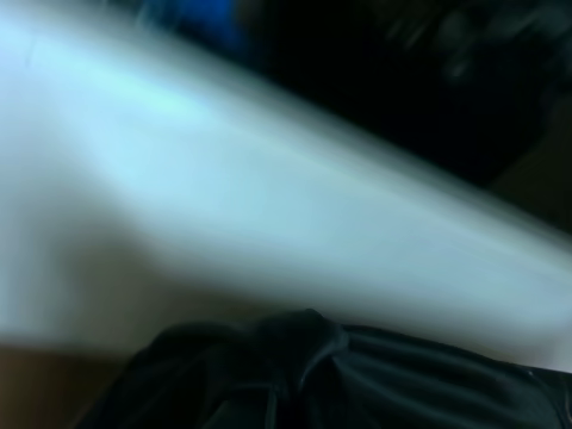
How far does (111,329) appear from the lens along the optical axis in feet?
1.493

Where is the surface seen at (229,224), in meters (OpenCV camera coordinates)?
(-0.053, 0.009, 0.363)

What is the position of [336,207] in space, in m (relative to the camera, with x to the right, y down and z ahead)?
(0.047, -0.006, 0.363)

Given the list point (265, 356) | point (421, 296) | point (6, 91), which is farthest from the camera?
point (421, 296)

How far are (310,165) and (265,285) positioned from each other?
0.155m

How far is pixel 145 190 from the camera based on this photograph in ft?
1.081

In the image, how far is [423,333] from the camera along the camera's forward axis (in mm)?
522

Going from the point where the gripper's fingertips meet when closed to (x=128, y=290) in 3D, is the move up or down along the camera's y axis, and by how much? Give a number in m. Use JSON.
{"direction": "down", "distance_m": 0.047}

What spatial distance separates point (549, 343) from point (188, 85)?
62.5 centimetres

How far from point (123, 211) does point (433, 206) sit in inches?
11.89

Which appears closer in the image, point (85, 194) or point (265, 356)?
point (265, 356)

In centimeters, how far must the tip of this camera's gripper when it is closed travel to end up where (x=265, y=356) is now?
1.9

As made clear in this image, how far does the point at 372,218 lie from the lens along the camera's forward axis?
37.7 cm

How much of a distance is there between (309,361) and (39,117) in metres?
0.302

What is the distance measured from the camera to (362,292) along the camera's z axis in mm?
451

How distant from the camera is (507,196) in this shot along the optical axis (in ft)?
1.724

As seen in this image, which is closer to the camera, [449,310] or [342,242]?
[342,242]

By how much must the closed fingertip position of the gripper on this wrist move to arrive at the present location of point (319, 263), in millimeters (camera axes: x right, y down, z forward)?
(36, 19, 316)

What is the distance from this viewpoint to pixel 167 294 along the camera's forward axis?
0.421m

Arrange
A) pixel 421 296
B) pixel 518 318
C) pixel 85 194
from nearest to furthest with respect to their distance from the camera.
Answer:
pixel 85 194 < pixel 421 296 < pixel 518 318

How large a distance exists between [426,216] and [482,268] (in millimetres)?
119

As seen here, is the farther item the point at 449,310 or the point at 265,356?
the point at 449,310

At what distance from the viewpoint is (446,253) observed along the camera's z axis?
1.383ft

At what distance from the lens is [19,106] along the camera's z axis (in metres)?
0.283

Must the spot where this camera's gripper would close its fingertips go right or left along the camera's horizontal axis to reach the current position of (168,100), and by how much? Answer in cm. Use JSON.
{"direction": "left", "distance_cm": 9.7}

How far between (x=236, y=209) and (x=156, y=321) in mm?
195

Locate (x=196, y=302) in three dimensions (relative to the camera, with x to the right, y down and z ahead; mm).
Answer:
(-101, 98, 433)
